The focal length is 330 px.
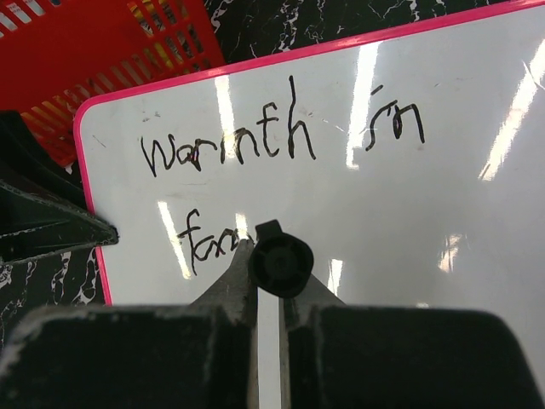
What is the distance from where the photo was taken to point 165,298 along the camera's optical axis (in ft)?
0.831

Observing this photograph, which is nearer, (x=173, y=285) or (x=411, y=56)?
(x=411, y=56)

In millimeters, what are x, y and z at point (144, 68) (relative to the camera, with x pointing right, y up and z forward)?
(-163, 173, 410)

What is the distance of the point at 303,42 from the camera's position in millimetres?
479

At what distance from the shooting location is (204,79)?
0.221 meters

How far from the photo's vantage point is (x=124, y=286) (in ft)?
0.864

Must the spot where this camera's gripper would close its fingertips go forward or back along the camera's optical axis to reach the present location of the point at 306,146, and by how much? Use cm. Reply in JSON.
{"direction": "forward", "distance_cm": 6.0}

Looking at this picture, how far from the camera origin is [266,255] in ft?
0.252

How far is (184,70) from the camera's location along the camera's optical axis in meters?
0.429

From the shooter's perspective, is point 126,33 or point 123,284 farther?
point 126,33

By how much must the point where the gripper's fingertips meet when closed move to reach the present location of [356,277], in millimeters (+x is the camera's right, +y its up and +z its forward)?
(52, -24, 59)

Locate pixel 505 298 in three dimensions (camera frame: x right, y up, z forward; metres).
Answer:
(0.128, -0.050, 0.184)

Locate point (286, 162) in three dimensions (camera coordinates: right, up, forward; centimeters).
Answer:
(0.7, 2.9, 21.4)

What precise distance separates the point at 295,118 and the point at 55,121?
365 mm

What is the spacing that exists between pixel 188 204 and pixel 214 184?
25mm

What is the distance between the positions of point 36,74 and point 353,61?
35.5cm

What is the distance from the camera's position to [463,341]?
0.112 feet

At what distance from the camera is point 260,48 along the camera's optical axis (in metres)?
0.498

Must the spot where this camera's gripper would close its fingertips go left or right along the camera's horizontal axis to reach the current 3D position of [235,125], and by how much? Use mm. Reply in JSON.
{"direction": "left", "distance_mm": 25}

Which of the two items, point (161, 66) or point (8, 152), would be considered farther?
point (161, 66)

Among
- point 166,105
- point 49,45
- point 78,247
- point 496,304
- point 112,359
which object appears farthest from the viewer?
point 49,45

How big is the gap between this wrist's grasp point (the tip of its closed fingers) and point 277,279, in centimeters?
7.2

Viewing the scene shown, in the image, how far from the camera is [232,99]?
0.218 m

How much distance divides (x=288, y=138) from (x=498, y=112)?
0.117 m

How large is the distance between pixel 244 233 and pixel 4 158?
0.627ft

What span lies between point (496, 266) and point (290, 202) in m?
0.123

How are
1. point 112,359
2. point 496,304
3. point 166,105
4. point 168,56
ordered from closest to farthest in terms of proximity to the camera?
point 112,359 → point 496,304 → point 166,105 → point 168,56
